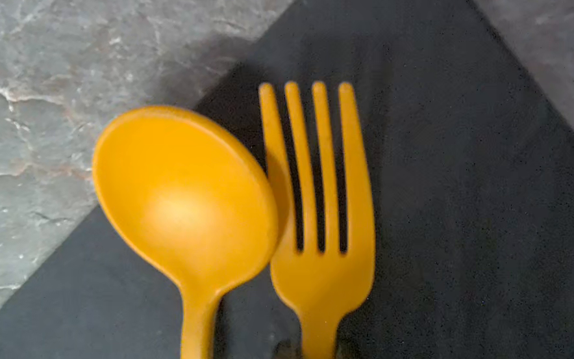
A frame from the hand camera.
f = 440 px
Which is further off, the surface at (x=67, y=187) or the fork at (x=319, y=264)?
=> the surface at (x=67, y=187)
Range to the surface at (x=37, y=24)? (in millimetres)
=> roughly 111 millimetres
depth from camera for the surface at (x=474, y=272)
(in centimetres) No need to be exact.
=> roughly 9 centimetres
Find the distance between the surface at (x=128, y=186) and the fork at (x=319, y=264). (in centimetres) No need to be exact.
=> roughly 4 centimetres
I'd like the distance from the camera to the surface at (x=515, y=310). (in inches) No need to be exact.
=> roughly 4 inches
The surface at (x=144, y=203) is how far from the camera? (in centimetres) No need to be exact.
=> roughly 10 centimetres
